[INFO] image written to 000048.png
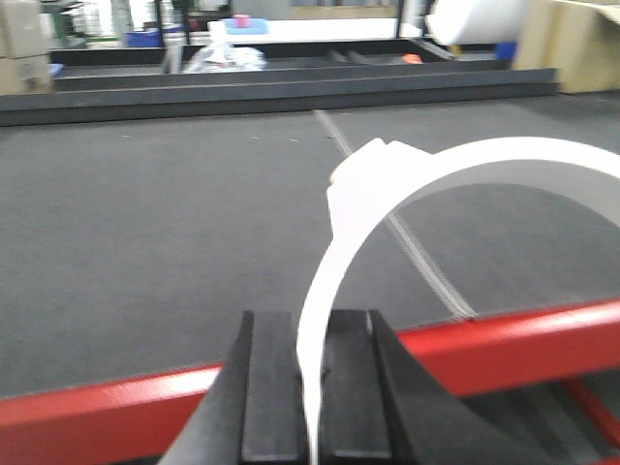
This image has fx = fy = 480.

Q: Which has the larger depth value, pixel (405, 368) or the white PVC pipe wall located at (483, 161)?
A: The white PVC pipe wall located at (483, 161).
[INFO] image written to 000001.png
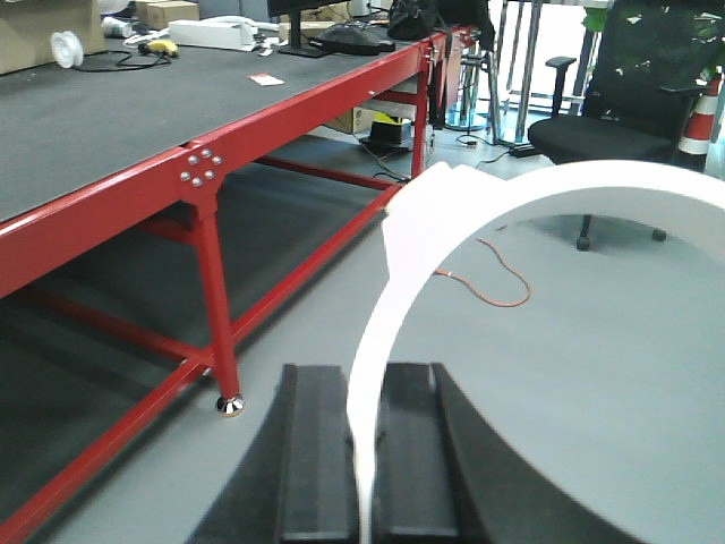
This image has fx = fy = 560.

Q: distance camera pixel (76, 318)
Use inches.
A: 71.9 in.
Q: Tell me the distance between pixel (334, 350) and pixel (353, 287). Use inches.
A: 13.8 in.
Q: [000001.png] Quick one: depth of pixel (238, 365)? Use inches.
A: 66.8 in.
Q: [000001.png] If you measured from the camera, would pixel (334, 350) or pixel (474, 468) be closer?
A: Pixel (474, 468).
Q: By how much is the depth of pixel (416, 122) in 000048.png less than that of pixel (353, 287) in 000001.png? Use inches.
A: 31.7 in.
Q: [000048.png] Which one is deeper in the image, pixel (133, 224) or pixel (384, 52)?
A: Pixel (384, 52).
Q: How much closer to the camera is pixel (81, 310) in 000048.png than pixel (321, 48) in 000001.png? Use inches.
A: 53.4 in.
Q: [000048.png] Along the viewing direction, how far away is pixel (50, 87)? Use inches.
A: 51.2 in.
